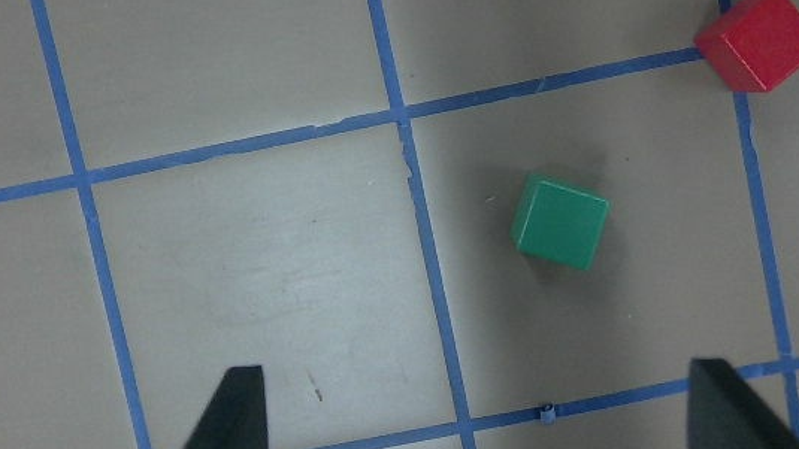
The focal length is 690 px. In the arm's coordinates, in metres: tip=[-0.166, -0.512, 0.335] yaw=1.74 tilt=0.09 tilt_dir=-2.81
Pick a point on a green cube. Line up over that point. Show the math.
Green cube: pixel (557, 223)
Where the gripper would land: (446, 195)
Error right in the picture ~ 0.072 m
Error up in the picture ~ -0.013 m
Picture right, in the arm's axes = (cos(yaw), sin(yaw)) = (cos(1.74), sin(1.74)) = (-0.168, 0.986)
Picture up, in the arm's axes = (-sin(yaw), cos(yaw)) = (-0.986, -0.168)
Move = error right * picture right + error up * picture up = 0.072 * (-0.168, 0.986) + (-0.013) * (-0.986, -0.168) = (0.001, 0.073) m
Target = tip + move = (-0.166, -0.512) + (0.001, 0.073) = (-0.165, -0.439) m
Length of the move = sqrt(0.001**2 + 0.073**2) = 0.073 m
Lined up before the move (within 0.02 m)? 0.073 >= 0.02, so no
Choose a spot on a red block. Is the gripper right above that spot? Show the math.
Red block: pixel (763, 38)
Where the gripper would land: (446, 195)
Error right in the picture ~ 0.204 m
Error up in the picture ~ 0.103 m
Picture right, in the arm's axes = (cos(yaw), sin(yaw)) = (cos(1.74), sin(1.74)) = (-0.168, 0.986)
Picture up, in the arm's axes = (-sin(yaw), cos(yaw)) = (-0.986, -0.168)
Move = error right * picture right + error up * picture up = 0.204 * (-0.168, 0.986) + 0.103 * (-0.986, -0.168) = (-0.136, 0.184) m
Target = tip + move = (-0.166, -0.512) + (-0.136, 0.184) = (-0.302, -0.328) m
Length of the move = sqrt((-0.136)**2 + 0.184**2) = 0.229 m
Lined up (within 0.02 m)? 0.229 >= 0.02, so no
